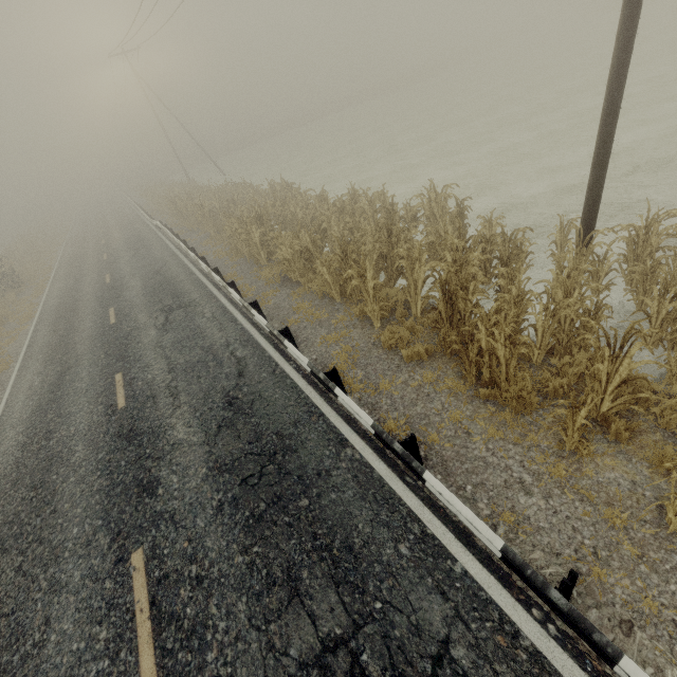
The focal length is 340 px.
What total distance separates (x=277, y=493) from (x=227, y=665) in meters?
1.96

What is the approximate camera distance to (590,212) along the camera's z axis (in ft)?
22.8

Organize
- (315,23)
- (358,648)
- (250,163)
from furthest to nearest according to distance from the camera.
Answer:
1. (315,23)
2. (250,163)
3. (358,648)

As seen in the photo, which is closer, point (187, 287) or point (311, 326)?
point (311, 326)

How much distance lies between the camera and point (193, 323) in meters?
10.8

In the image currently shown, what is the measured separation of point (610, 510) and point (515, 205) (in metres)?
10.9

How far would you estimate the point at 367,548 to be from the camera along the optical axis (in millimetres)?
4312

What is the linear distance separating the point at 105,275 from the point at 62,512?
15663 mm

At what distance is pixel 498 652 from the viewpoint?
329 cm

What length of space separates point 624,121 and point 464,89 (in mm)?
27985

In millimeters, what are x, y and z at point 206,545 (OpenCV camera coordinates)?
(-1910, 3000, 4910)

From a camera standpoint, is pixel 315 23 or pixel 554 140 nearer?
pixel 554 140

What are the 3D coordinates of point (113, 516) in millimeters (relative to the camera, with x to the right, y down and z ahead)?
(-3842, 3046, 5785)

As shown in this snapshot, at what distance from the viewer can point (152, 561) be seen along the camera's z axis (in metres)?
4.96

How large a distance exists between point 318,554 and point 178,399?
16.6ft

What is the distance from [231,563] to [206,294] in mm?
9634

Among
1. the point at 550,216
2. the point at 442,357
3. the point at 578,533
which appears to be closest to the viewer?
the point at 578,533

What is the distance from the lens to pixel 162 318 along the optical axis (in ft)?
38.2

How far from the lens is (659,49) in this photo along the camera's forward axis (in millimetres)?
24188

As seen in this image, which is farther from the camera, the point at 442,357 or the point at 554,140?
the point at 554,140
